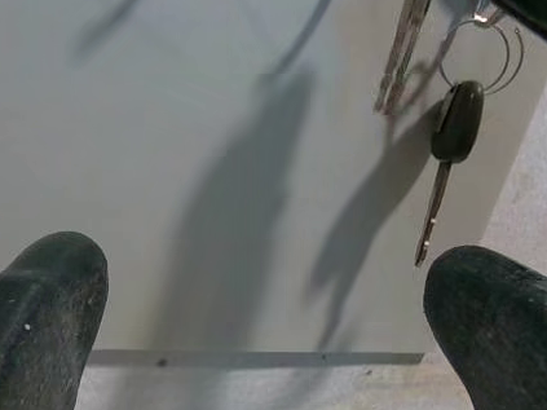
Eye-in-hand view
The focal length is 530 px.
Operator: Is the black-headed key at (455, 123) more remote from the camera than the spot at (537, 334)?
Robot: Yes.
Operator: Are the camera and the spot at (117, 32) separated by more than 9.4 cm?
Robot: Yes.
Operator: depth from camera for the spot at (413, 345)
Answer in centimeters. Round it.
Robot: It's about 28 cm away.
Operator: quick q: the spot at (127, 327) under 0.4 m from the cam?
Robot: Yes.
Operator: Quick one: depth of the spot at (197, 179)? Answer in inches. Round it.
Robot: Looks like 8 in.
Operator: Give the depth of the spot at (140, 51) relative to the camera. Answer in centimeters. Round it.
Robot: Somewhere near 17 cm.
